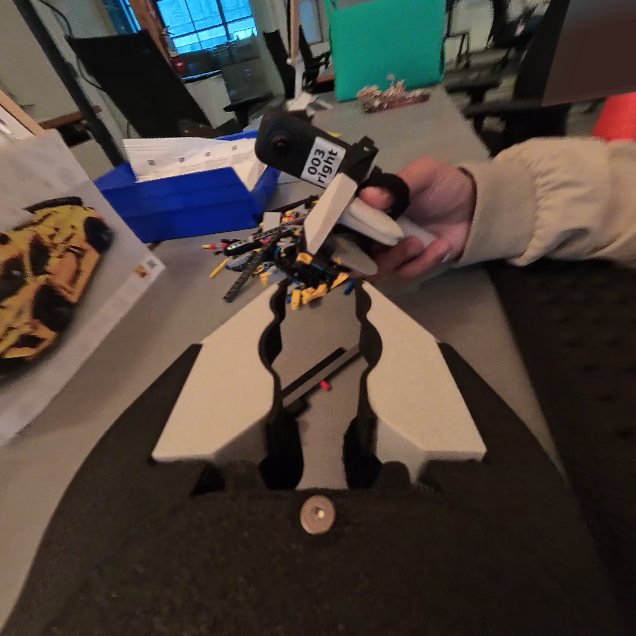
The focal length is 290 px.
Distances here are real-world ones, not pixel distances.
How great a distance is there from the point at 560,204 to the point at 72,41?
143.0 cm

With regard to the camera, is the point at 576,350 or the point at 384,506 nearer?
the point at 384,506

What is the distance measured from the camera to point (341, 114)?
1.012 m

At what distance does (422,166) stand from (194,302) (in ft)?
0.968

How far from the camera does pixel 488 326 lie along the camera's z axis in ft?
0.841

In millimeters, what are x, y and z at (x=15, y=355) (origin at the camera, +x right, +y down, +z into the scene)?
(-279, 35, 278)

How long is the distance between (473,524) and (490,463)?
0.66 inches

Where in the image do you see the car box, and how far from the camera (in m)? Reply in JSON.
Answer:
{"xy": [40, 275], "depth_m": 0.303}

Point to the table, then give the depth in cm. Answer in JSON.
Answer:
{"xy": [187, 302], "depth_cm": 37.5}

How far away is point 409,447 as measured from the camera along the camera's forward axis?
0.065 metres

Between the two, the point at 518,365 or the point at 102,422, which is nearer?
the point at 518,365

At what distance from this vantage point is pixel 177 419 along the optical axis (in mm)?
71

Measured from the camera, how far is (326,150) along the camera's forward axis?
261mm

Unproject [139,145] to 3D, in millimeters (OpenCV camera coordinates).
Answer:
(-338, -328, 553)

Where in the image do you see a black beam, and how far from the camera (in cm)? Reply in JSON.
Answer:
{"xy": [315, 375], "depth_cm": 24.8}

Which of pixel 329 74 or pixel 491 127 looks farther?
pixel 329 74

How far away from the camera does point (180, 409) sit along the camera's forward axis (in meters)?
0.074

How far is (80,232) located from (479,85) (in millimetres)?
1462

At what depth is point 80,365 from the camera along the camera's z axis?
32.8 cm

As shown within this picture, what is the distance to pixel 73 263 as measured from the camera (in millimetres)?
335
